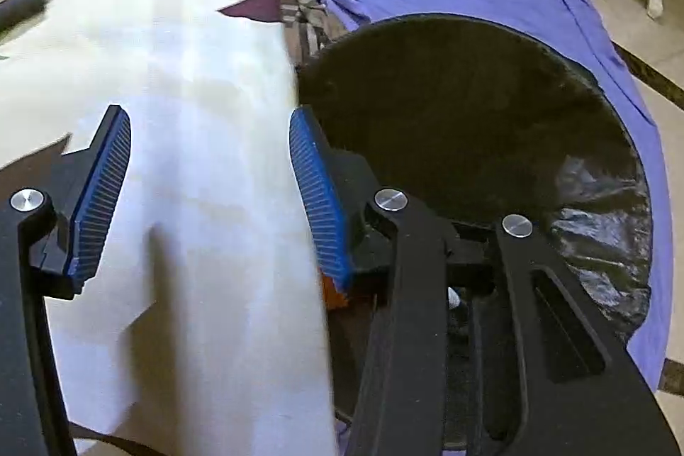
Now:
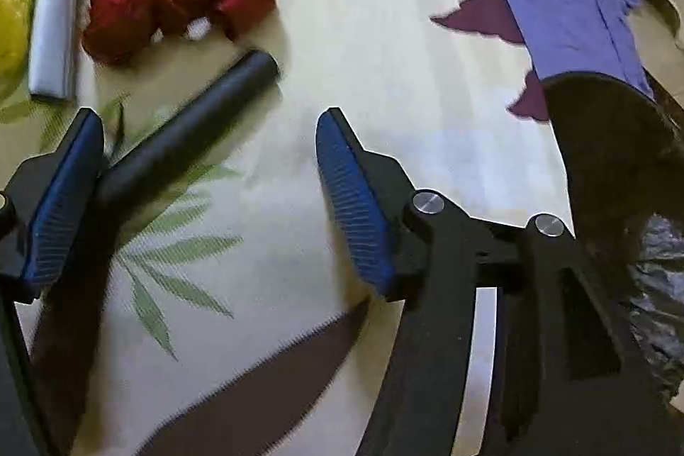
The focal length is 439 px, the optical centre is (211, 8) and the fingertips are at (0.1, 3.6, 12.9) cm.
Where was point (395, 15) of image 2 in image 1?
out of view
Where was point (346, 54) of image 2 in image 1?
out of view
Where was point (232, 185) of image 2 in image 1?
[0, 64]
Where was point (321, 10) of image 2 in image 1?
out of view
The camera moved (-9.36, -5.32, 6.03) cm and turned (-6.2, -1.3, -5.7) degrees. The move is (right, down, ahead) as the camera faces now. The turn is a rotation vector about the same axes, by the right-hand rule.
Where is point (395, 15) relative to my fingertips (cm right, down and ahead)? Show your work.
Match in image 1: out of view, so can't triangulate
Estimated depth: about 15.2 cm
Right of the camera: about 6.8 cm
Down from the camera: about 0.3 cm
From the fingertips = (right, down, depth) - fingertips = (6.8, 0.3, 15.2) - (0.1, 3.6, 12.9) = (6.7, -3.3, 2.3) cm
Is that point where the fingertips would close? no
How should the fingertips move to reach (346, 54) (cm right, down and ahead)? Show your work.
Match in image 1: out of view, so can't triangulate
Estimated depth: about 14.2 cm
Right of the camera: about 4.6 cm
Down from the camera: about 1.5 cm
From the fingertips = (right, down, depth) - fingertips = (4.6, 1.5, 14.2) - (0.1, 3.6, 12.9) = (4.5, -2.1, 1.3) cm
Is that point where the fingertips would close? no
